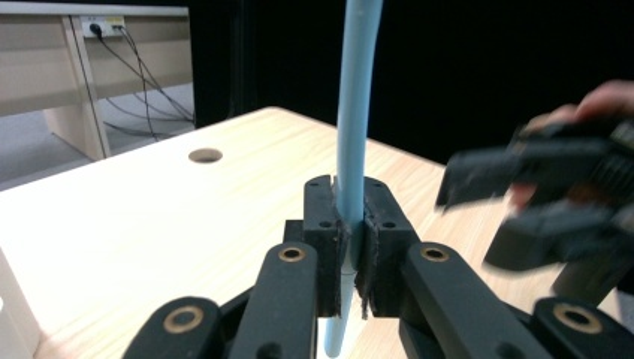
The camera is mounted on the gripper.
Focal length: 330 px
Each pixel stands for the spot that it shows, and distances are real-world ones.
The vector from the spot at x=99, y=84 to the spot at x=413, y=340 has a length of 176 cm.
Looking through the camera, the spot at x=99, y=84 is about 144 cm away.
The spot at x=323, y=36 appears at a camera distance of 114 cm.
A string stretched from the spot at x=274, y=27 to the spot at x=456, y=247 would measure 117 cm.
